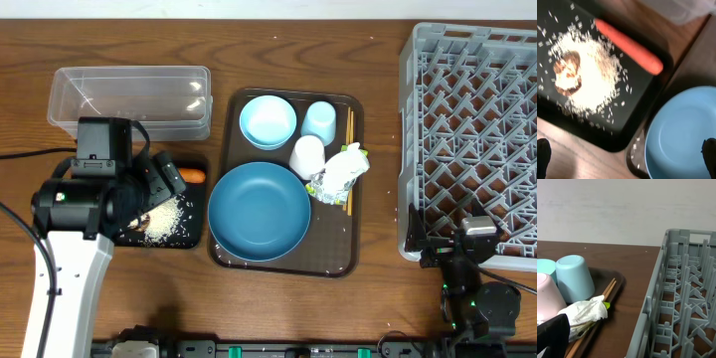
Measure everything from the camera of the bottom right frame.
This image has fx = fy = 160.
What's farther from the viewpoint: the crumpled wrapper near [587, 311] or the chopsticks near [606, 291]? Farther: the chopsticks
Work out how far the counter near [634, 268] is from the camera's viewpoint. I'd estimate 0.476 metres.
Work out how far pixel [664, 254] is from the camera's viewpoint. Maybe 0.347 metres.
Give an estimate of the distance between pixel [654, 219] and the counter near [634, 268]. About 0.206 metres apart.
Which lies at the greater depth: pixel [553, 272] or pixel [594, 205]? Pixel [594, 205] is deeper.
